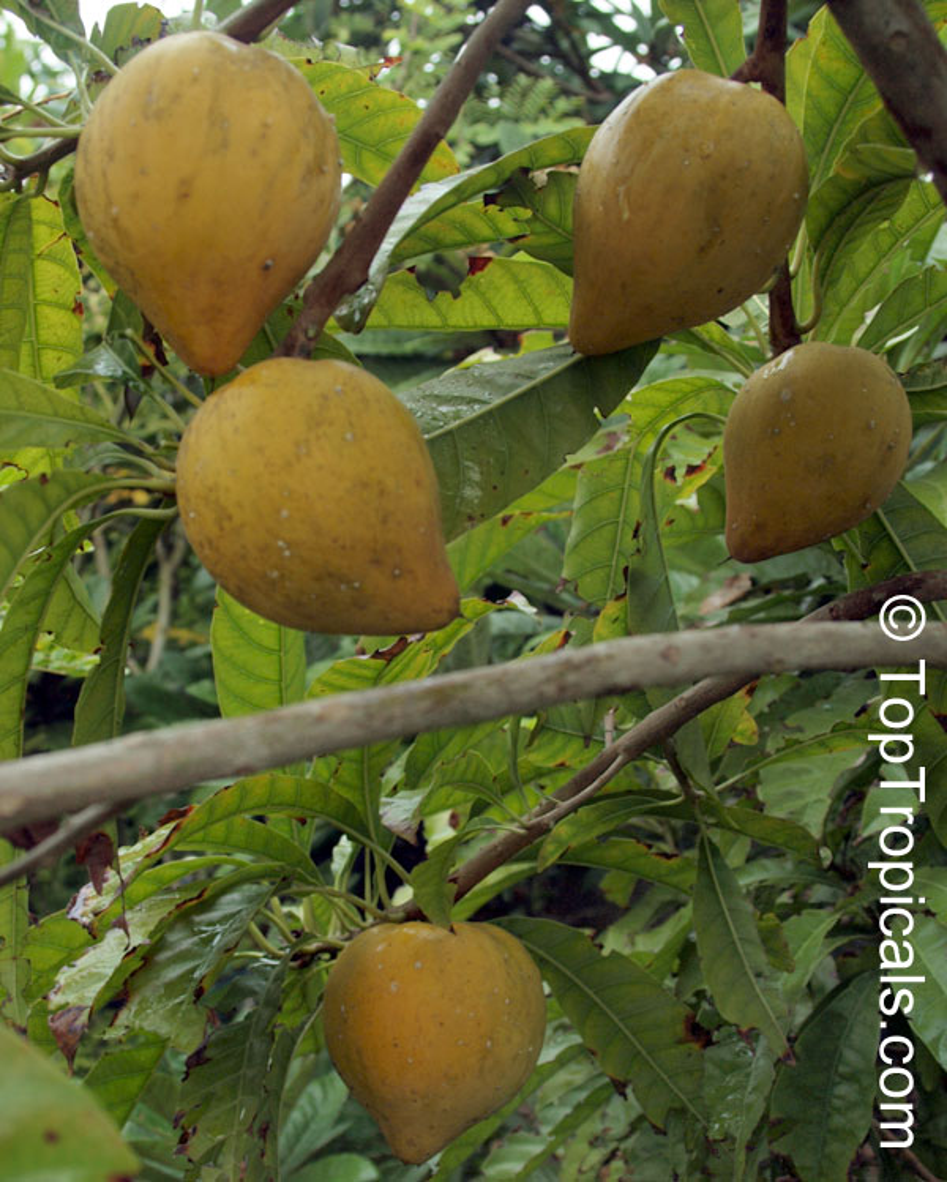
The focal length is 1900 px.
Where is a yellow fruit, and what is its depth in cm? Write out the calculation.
Location: (209, 190)
Endpoints: (205, 32), (209, 373)
Span in the image = sqrt((209 - 205)^2 + (373 - 32)^2) = 341 px
Physical span ≈ 9.0 cm
Distance from the camera = focal length * physical span / span in the image = 1900 * 9.0 / 341 = 50.1 cm
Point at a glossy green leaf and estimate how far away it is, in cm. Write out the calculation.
Location: (515, 423)
Endpoints: (436, 467), (654, 344)
Span in the image = sqrt((654 - 436)^2 + (467 - 344)^2) = 250 px
Physical span ≈ 8.8 cm
Distance from the camera = focal length * physical span / span in the image = 1900 * 8.8 / 250 = 66.9 cm
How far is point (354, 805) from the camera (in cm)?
76.9
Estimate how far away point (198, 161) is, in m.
0.494
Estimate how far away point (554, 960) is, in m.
0.780
